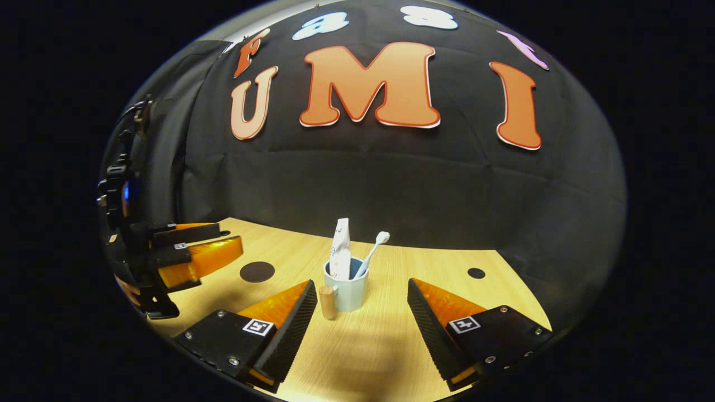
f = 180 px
Tell me: the point at [292, 205] or the point at [432, 184], which is nearer the camera? -> the point at [432, 184]
In this image, which is closer: the point at [214, 176] or the point at [457, 275]? -> the point at [457, 275]
Can you tell if the point at [300, 233] is more than 0.3 m away from the camera? -> yes
How far away from the viewer does the point at [428, 179] sit? Give it in metres. -> 0.430 m
The point at [292, 205] from the point at [214, 176], distance? Give it in metres. -> 0.497 m
please estimate depth for the point at [305, 138]
Give it in metres. -> 0.468 m
